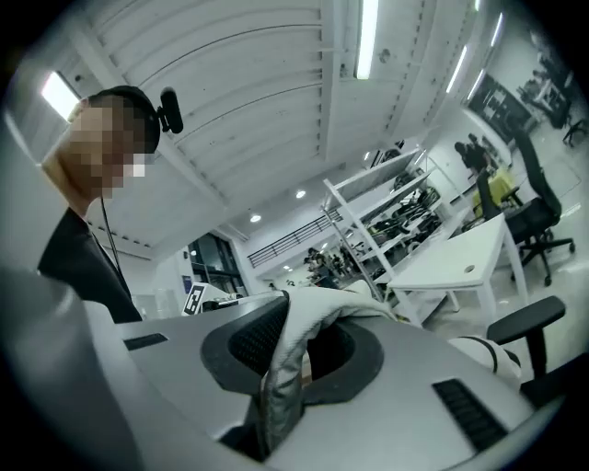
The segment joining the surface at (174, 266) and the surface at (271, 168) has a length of 3.1 meters.
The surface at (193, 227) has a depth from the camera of 2.2 meters.
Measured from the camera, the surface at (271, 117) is 1.4 meters away.
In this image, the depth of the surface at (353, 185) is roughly 1.7 meters.
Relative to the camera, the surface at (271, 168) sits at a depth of 2.2 meters.
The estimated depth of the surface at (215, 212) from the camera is 2.2 meters.
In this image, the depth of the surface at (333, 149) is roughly 2.5 meters.
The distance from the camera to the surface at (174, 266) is 2.6 meters.
